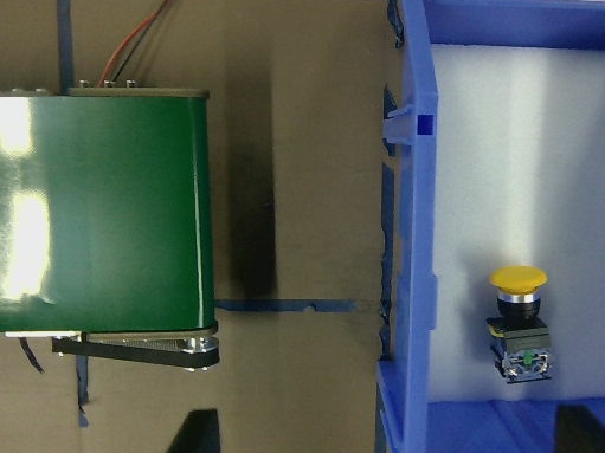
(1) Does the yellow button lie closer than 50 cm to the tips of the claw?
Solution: Yep
